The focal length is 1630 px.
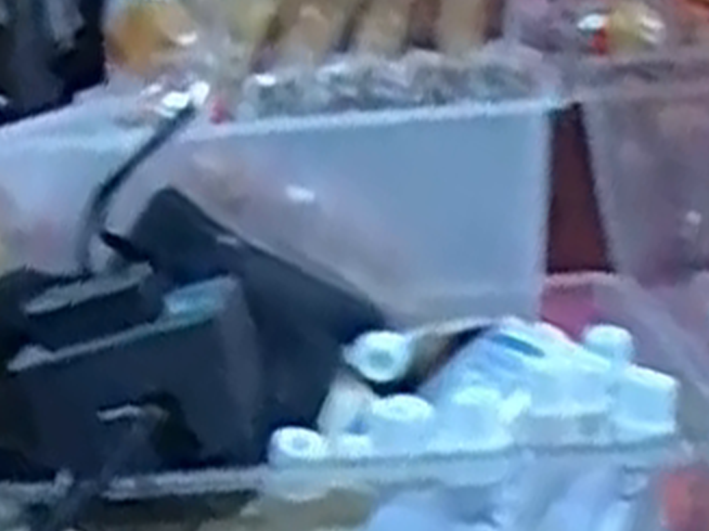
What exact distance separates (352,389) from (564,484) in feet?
0.418

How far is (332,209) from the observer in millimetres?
902

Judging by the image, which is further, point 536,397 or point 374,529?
point 536,397

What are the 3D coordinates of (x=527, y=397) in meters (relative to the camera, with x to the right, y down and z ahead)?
(0.060, 0.046, 0.572)

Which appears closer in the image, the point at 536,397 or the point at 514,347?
the point at 536,397

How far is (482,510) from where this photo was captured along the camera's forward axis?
1.694 feet

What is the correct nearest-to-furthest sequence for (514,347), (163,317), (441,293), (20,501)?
(20,501) → (163,317) → (514,347) → (441,293)

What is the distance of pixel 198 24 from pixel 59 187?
33.2 centimetres

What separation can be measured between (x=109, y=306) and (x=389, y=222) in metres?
0.326

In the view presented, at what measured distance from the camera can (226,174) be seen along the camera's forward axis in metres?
0.850

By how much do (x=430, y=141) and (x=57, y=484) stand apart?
0.399 metres

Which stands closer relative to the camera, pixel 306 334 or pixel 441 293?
pixel 306 334

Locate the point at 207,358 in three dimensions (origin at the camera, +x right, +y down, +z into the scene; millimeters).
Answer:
(-50, 32, 551)

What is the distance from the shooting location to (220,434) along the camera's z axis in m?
0.555

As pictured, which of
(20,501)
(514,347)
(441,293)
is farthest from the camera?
(441,293)

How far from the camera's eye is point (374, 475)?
50.4 centimetres

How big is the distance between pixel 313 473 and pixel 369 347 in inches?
5.09

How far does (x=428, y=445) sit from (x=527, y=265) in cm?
31.1

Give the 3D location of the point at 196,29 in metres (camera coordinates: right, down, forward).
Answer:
(-0.108, -0.162, 1.116)

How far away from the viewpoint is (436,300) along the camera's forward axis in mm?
826

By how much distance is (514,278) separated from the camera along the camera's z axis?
814 millimetres

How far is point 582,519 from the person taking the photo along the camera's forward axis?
517 mm

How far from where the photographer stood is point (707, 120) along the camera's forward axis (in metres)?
1.003
